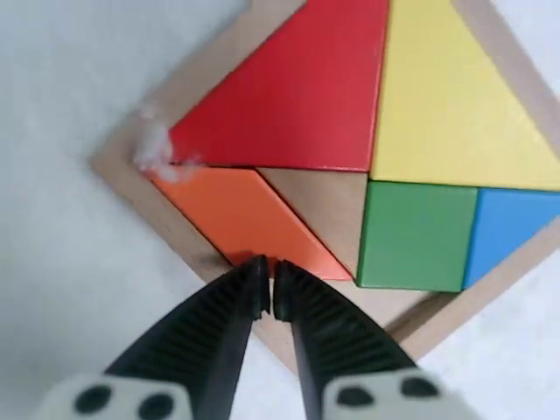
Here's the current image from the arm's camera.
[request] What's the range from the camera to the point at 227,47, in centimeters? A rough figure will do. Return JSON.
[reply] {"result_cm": 12}
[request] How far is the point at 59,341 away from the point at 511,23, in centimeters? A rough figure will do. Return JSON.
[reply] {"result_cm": 19}
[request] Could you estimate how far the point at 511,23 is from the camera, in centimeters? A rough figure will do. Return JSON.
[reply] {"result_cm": 14}
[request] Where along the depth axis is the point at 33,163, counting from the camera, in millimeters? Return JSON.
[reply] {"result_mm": 130}
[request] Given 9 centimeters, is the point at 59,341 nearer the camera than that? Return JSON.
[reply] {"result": false}
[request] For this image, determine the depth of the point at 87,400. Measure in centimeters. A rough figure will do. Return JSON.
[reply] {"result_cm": 7}
